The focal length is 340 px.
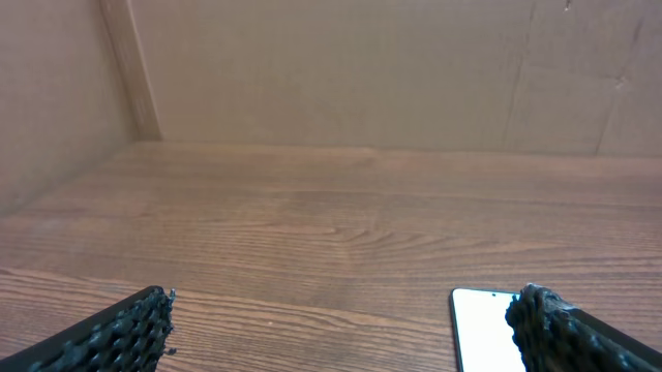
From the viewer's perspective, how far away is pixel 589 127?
0.54 metres

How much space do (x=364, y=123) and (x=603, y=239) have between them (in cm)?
37.9

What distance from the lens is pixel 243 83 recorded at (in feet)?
2.00

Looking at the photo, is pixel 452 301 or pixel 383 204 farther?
pixel 383 204

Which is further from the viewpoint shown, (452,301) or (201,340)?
(452,301)

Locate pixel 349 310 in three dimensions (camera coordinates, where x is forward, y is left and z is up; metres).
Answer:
(0.302, -0.015, -0.112)

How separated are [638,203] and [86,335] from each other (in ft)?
1.87

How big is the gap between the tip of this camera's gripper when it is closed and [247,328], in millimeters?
227

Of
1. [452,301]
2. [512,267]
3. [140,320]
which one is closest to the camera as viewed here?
[140,320]

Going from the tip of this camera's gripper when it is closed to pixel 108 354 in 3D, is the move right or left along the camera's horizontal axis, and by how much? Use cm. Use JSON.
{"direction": "left", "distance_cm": 4.4}

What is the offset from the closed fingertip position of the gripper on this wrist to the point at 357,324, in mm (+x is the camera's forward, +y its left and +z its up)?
(193, -23, -86)

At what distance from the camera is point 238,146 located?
25.91 inches

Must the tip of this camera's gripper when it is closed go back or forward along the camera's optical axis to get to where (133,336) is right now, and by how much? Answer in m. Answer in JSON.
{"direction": "back", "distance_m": 0.021}

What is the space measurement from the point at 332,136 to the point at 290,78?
0.13 meters

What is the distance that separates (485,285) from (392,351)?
0.386ft

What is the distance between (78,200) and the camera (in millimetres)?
501

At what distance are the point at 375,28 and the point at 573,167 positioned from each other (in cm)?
37.7

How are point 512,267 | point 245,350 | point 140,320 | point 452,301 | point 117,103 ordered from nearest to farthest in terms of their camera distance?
1. point 140,320
2. point 245,350
3. point 452,301
4. point 512,267
5. point 117,103

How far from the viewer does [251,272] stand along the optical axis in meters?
0.35

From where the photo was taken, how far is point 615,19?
0.47 metres

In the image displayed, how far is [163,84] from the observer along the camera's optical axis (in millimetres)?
641

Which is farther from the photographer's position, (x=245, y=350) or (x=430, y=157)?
(x=430, y=157)

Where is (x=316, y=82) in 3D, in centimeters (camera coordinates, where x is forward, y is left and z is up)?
(58.5, 2.8, 18.2)

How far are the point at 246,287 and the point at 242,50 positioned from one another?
427 millimetres

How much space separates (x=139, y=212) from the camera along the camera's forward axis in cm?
46.5

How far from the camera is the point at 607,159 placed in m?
0.53

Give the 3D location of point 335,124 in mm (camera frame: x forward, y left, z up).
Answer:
(614, -6, 113)
